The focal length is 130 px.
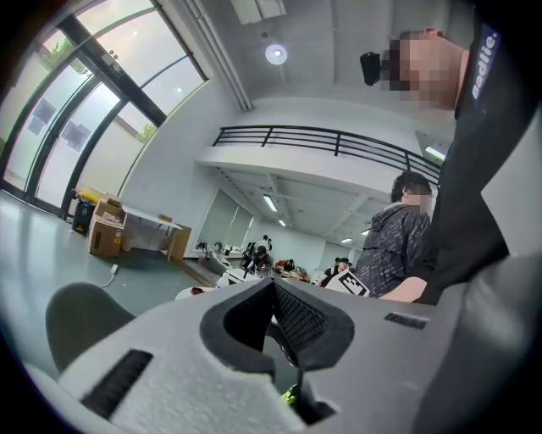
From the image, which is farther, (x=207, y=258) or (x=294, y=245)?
(x=294, y=245)

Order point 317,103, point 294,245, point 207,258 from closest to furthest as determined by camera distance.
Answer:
point 317,103 < point 207,258 < point 294,245

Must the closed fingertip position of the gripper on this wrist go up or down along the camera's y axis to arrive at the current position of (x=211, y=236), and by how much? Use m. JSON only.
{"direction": "down", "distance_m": 0.617}

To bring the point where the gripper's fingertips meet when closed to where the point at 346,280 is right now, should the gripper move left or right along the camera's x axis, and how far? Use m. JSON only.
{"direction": "right", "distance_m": 0.119}

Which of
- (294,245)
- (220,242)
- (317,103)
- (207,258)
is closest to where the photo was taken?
(317,103)

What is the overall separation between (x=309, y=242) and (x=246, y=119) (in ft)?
17.199

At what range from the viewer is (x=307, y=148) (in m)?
2.281

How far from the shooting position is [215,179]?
3.552 meters

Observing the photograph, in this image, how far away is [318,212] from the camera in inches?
151.85

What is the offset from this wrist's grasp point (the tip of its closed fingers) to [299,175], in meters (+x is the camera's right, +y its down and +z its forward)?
(0.449, -0.729, 1.946)

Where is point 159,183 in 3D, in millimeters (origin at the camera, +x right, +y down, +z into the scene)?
(-2308, -677, 2099)

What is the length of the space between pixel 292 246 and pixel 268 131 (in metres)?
4.585

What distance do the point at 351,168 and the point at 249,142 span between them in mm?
2235

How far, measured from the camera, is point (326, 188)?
252.2cm

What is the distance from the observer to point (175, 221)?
8.872ft

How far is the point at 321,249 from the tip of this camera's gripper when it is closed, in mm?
5909

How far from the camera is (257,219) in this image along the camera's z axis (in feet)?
20.584

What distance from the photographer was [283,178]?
2.752 m

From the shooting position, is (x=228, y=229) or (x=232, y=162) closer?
(x=232, y=162)

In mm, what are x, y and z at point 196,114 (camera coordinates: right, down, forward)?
(-1757, -2404, 2272)

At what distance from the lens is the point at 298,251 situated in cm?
554.7

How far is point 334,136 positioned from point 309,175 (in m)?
1.198

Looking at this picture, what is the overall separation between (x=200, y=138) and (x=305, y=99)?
2825mm

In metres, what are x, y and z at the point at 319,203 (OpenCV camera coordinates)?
(1.225, -0.343, 3.160)

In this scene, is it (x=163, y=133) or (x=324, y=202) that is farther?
(x=324, y=202)

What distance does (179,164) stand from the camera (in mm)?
2401

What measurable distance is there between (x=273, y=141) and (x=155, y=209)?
9.496 feet
